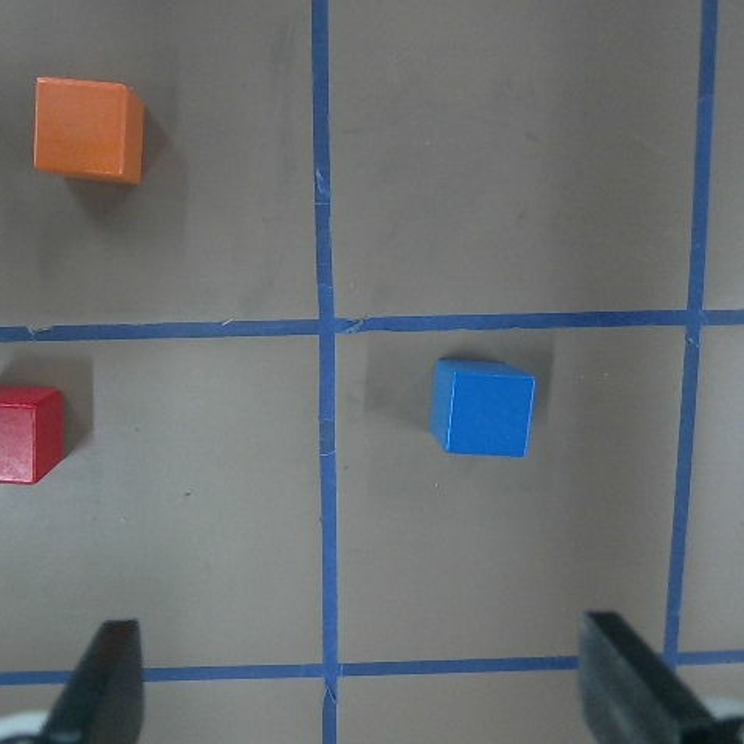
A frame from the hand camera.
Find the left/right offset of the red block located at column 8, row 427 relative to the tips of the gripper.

0.184 metres left.

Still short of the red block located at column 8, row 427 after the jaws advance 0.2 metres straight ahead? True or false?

True.

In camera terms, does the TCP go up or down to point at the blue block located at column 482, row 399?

Up.

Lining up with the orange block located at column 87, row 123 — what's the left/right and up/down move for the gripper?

0.130 metres left, 0.172 metres up.

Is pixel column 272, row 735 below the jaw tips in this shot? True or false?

True.

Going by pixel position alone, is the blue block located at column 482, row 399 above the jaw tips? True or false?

True.

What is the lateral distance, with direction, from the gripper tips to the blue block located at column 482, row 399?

0.093 metres right.

